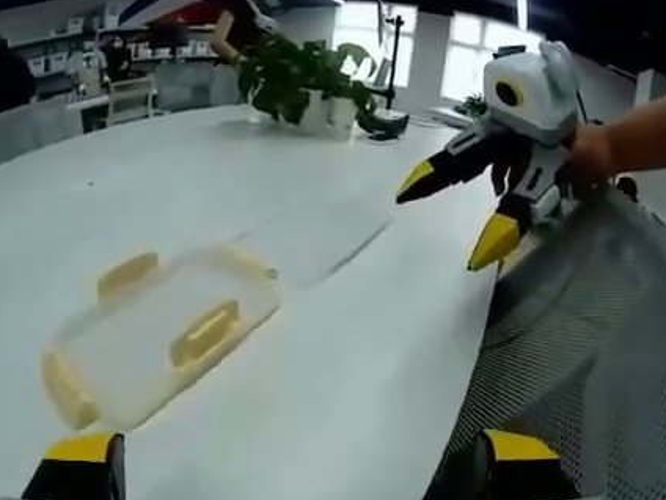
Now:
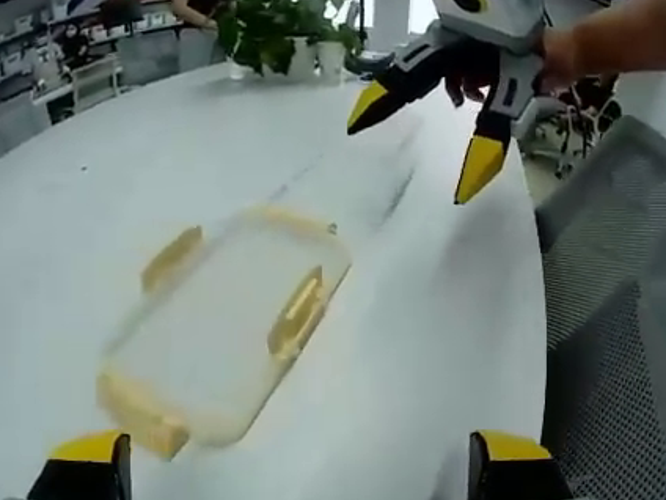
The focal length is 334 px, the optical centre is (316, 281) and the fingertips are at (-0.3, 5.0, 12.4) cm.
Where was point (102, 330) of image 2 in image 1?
[56, 322]
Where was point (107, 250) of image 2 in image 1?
[85, 259]
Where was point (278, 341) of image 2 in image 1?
[181, 357]
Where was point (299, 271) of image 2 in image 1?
[213, 301]
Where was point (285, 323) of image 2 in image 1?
[187, 342]
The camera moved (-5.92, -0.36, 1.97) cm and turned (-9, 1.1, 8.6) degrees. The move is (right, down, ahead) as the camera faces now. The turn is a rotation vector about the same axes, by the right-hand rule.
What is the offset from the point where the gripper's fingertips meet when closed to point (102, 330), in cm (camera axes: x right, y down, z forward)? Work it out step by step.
Match in image 1: (56, 322)
Lens distortion: too large to triangulate
Estimated depth: about 19.4 cm
Right of the camera: about -14.7 cm
Down from the camera: about 3.4 cm
From the fingertips = (right, down, depth) - fingertips = (-14.7, 3.4, 19.4) - (-0.3, 5.0, 12.4) = (-14.4, -1.6, 7.0) cm
If I closed now, would that point be between the fingertips? no
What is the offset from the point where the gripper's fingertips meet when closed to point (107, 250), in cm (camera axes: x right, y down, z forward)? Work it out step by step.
Match in image 1: (85, 259)
Lens distortion: too large to triangulate
Estimated depth: about 25.7 cm
Right of the camera: about -18.8 cm
Down from the camera: about -2.8 cm
From the fingertips = (right, down, depth) - fingertips = (-18.8, -2.8, 25.7) - (-0.3, 5.0, 12.4) = (-18.5, -7.8, 13.3) cm
If I closed now, would that point be between the fingertips? no
